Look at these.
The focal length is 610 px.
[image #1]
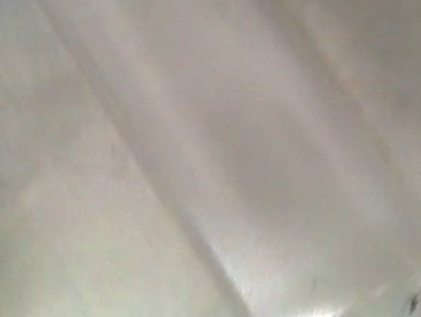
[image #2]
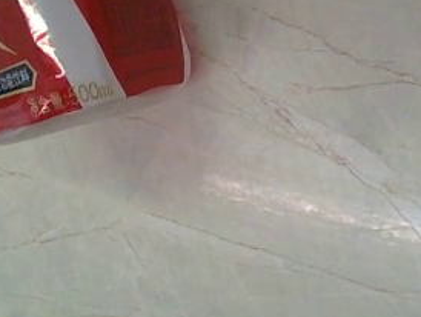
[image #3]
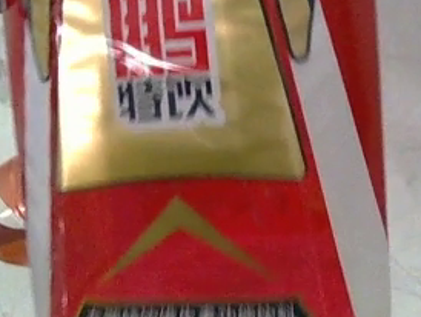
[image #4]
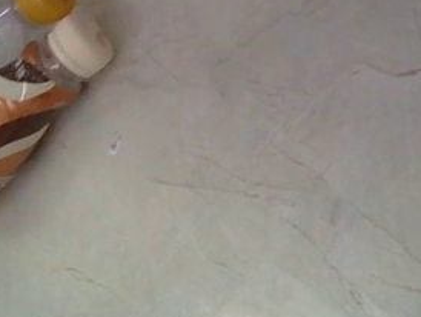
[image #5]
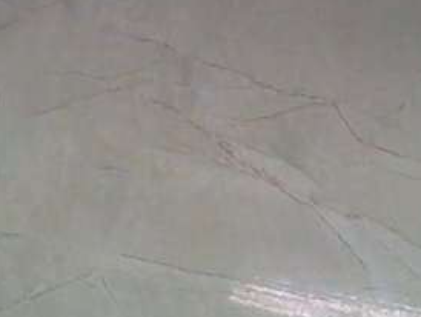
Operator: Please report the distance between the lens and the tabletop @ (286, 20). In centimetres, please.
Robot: 21.2 centimeters.
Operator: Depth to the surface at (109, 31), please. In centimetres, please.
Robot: 26.3 centimeters.
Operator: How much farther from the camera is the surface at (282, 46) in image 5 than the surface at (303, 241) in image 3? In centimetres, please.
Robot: 12.4 centimeters.
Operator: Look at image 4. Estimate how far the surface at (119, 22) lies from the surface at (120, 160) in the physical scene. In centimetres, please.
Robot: 7.5 centimeters.
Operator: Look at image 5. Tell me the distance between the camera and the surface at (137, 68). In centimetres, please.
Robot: 25.6 centimeters.
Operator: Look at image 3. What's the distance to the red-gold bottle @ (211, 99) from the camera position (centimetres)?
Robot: 8.5 centimeters.
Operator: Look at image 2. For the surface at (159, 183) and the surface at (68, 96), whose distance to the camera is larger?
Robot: The surface at (159, 183).
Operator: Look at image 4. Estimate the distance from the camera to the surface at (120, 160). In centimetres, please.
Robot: 32.1 centimeters.
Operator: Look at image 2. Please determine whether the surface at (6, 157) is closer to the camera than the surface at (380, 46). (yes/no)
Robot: No.
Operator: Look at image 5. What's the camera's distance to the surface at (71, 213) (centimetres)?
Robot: 29.0 centimeters.
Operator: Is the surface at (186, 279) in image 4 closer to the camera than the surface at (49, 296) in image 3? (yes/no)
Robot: No.
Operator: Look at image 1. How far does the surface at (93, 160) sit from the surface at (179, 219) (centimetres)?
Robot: 3.9 centimeters.
